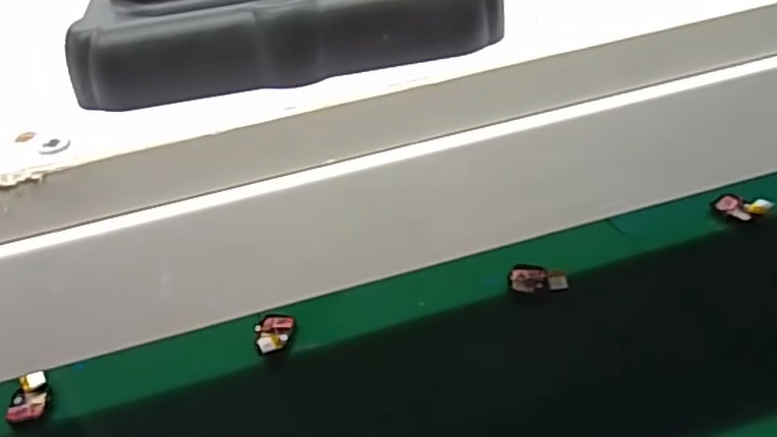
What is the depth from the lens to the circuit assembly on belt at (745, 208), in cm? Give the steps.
Opposite edges: (710, 203), (770, 213)
Real size across the line of sight: about 6.8 cm
Size in the image = sqrt((770 - 710)^2 + (213 - 203)^2) = 61 px
Focal length: about 650 px
Depth = focal length * real size / size in the image = 650 * 6.8 / 61 = 72.5 cm
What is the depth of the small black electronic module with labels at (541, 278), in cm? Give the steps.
Opposite edges: (507, 280), (568, 280)
Real size across the line of sight: about 6.4 cm
Size in the image = 568 - 507 = 61 px
Depth = focal length * real size / size in the image = 650 * 6.4 / 61 = 68.2 cm
